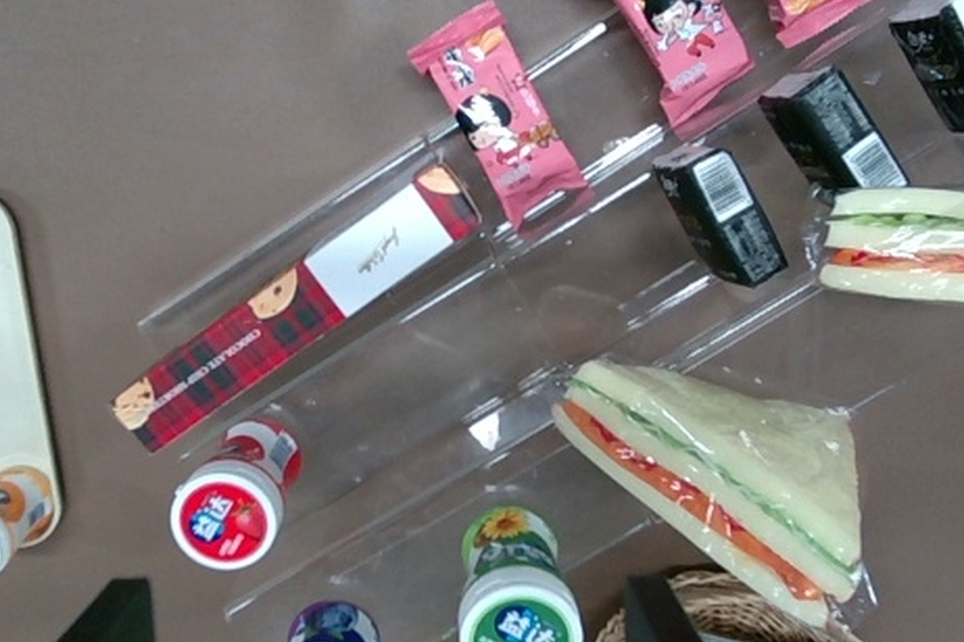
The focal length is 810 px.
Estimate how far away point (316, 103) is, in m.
0.53
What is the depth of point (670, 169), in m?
0.42
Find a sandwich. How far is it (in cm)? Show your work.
Position in the image: (745, 474)
Endpoints: (607, 360), (861, 547)
Size in pixels = √((861 - 607)² + (547 - 360)²) = 315 px
True size ≈ 13.3 cm
Distance = focal length · true size / size in pixels = 810 · 13.3 / 315 = 34.2 cm
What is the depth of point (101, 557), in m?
0.60
